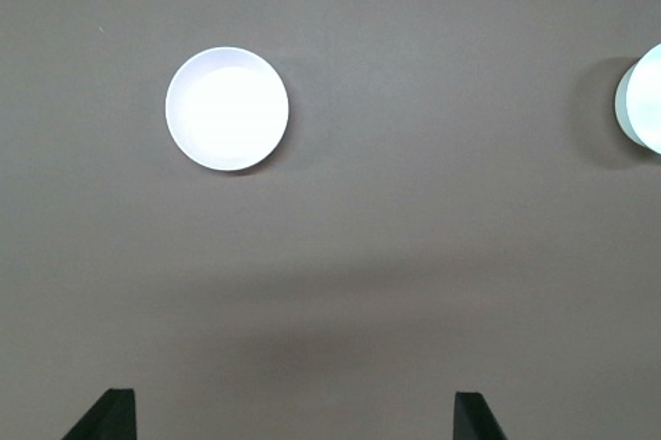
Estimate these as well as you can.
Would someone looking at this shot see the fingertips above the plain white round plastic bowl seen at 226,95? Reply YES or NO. NO
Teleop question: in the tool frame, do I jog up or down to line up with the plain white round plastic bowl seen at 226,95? up
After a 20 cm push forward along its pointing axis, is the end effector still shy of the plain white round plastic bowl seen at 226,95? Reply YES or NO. YES
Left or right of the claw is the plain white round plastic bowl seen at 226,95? left
